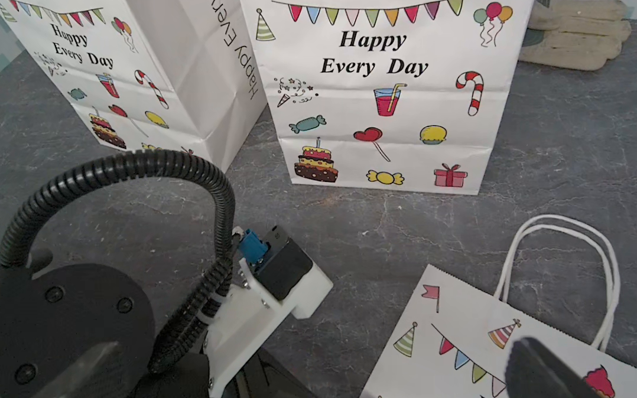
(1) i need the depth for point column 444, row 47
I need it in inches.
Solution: I'd estimate 11.5 inches.
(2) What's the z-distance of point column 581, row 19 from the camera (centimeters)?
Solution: Its depth is about 53.7 centimeters.
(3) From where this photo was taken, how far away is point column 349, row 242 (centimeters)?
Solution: Roughly 42.8 centimeters.
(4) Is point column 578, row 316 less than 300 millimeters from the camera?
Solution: Nope
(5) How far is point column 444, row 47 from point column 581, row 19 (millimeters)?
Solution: I get 388 millimeters.
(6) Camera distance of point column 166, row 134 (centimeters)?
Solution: Approximately 46.3 centimeters.
